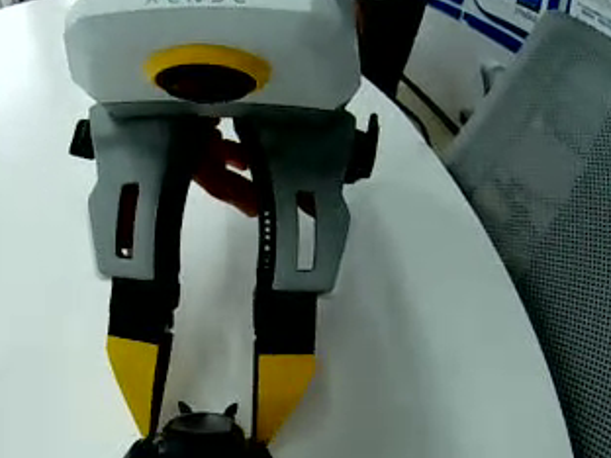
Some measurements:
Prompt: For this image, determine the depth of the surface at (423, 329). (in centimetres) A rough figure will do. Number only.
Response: 23

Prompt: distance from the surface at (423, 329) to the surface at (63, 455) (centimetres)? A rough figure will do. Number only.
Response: 20

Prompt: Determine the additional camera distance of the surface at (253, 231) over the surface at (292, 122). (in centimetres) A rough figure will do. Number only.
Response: 12

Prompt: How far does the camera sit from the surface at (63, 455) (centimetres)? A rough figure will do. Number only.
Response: 14

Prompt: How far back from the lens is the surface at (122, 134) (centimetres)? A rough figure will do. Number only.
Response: 13

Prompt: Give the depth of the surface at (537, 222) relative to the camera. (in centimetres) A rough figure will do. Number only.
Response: 30

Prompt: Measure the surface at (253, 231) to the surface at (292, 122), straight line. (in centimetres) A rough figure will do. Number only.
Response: 13

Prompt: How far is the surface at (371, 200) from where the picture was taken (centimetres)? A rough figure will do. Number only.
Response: 31

